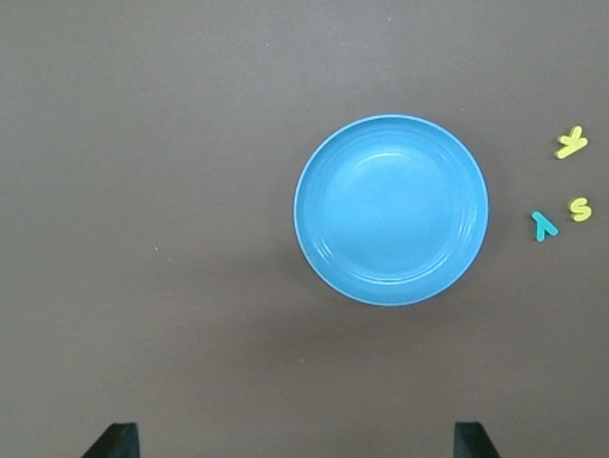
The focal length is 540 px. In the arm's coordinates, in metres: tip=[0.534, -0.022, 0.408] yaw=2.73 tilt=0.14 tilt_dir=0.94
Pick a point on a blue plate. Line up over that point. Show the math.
Blue plate: pixel (390, 199)
Going straight down, the gripper lands at: (333, 205)
Error right in the picture: about 0.060 m
Error up in the picture: about 0.004 m
Picture right, in the arm's axes = (cos(yaw), sin(yaw)) = (cos(2.73), sin(2.73)) = (-0.916, 0.400)
Picture up, in the arm's axes = (-sin(yaw), cos(yaw)) = (-0.400, -0.916)
Move = error right * picture right + error up * picture up = 0.060 * (-0.916, 0.400) + 0.004 * (-0.400, -0.916) = (-0.057, 0.020) m
New position = tip + move = (0.534, -0.022) + (-0.057, 0.020) = (0.477, -0.002) m
Length of the move = sqrt((-0.057)^2 + 0.020^2) = 0.060 m
Lined up before moving (within 0.02 m)? 0.060 >= 0.02, so no
